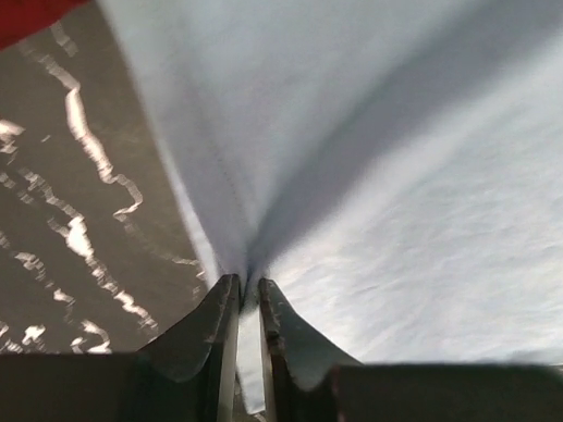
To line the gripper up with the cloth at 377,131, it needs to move 2 in right.
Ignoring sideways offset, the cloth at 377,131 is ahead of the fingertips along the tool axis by 3 in.
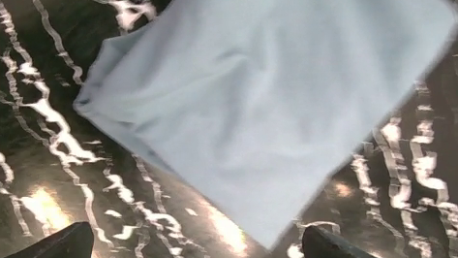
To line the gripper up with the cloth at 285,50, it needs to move 3 in right.
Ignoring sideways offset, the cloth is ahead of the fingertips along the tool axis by 8 in.
